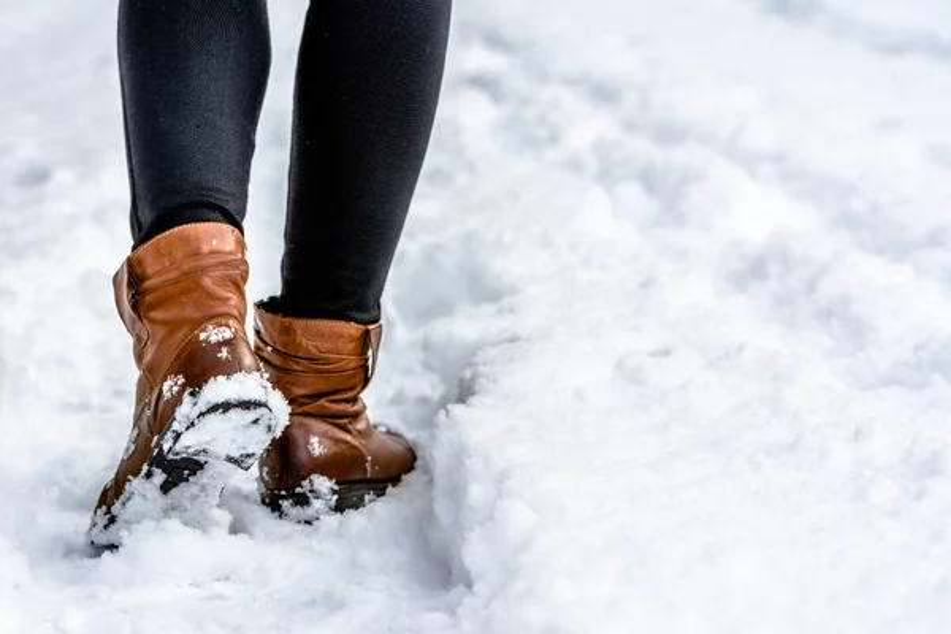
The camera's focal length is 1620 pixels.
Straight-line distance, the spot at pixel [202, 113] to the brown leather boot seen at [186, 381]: 0.24m.
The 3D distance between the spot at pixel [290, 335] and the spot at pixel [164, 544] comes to 0.25m.
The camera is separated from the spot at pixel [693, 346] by 1.92m.
